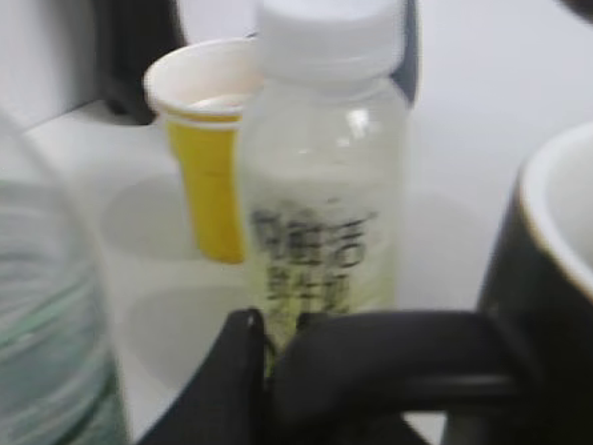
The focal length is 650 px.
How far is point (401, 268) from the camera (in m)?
0.29
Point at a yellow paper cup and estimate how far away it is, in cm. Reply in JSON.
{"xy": [204, 147], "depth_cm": 26.4}
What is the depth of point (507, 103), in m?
0.42
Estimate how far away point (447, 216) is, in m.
0.32
